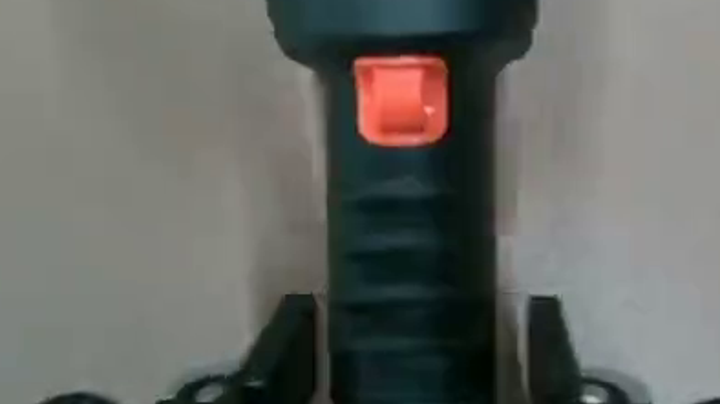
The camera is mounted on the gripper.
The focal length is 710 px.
1. Find the offset of the scanner at pixel column 408, row 255 from the fingertip point, expressed in the gripper frame. Reply in plain English.
To get to the scanner at pixel column 408, row 255: 0 cm to the left, 3 cm up and 3 cm back.
